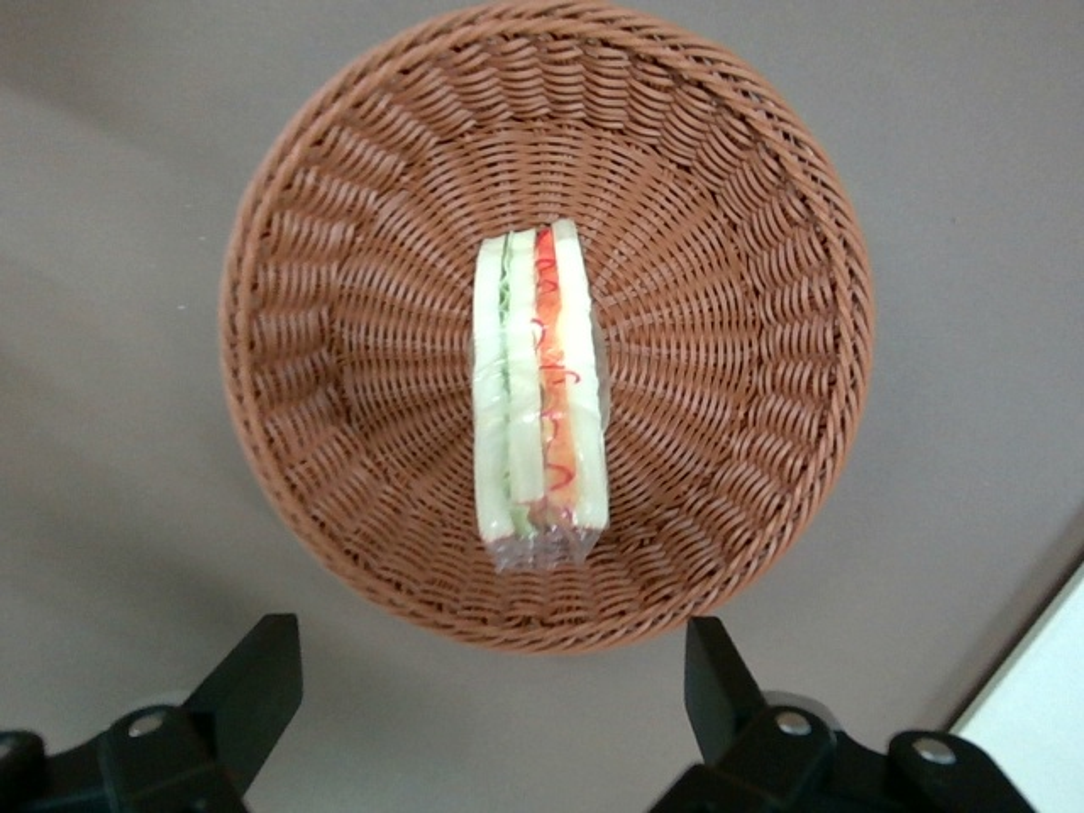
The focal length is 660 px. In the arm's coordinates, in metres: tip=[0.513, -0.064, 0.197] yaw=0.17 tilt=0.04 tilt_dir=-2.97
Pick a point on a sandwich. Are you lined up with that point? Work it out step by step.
Sandwich: at (541, 398)
Spot straight below the gripper: (519, 528)
Offset right in the picture ≈ 0.009 m
Offset up in the picture ≈ 0.044 m
Picture right, in the arm's axes = (cos(yaw), sin(yaw)) = (cos(0.17), sin(0.17)) = (0.986, 0.169)
Picture up, in the arm's axes = (-sin(yaw), cos(yaw)) = (-0.169, 0.986)
Move = offset right * picture right + offset up * picture up = 0.009 * (0.986, 0.169) + 0.044 * (-0.169, 0.986) = (0.001, 0.045) m
Target = tip + move = (0.513, -0.064) + (0.001, 0.045) = (0.514, -0.019) m
Distance to move = sqrt(0.001^2 + 0.045^2) = 0.045 m
Lined up (within 0.02 m)? 0.045 >= 0.02, so no
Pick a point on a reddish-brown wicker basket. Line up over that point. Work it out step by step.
Reddish-brown wicker basket: at (339, 236)
Spot straight below the gripper: (519, 528)
Offset right in the picture ≈ -0.093 m
Offset up in the picture ≈ 0.113 m
Picture right, in the arm's axes = (cos(yaw), sin(yaw)) = (cos(0.17), sin(0.17)) = (0.986, 0.169)
Picture up, in the arm's axes = (-sin(yaw), cos(yaw)) = (-0.169, 0.986)
Move = offset right * picture right + offset up * picture up = -0.093 * (0.986, 0.169) + 0.113 * (-0.169, 0.986) = (-0.111, 0.096) m
Target = tip + move = (0.513, -0.064) + (-0.111, 0.096) = (0.402, 0.032) m
Distance to move = sqrt((-0.111)^2 + 0.096^2) = 0.147 m
Lined up to begin with (within 0.02 m)? 0.147 >= 0.02, so no
